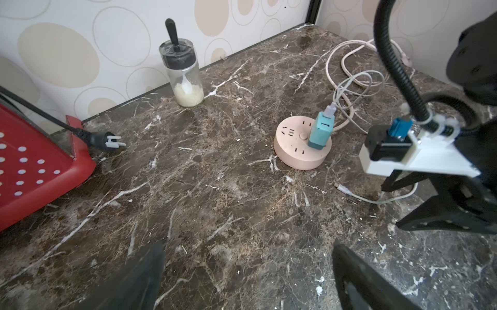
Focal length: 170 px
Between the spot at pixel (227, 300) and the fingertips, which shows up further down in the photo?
the spot at pixel (227, 300)
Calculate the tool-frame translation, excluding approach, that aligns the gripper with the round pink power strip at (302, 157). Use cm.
right 9.5 cm; down 5.0 cm
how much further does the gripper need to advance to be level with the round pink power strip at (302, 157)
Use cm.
19.8 cm
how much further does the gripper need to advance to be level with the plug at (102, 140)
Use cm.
21.6 cm
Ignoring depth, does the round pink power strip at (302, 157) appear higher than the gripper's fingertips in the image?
yes
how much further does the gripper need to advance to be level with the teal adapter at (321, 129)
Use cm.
19.4 cm
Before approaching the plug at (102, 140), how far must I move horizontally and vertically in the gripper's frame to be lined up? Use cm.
left 24.8 cm; down 2.8 cm
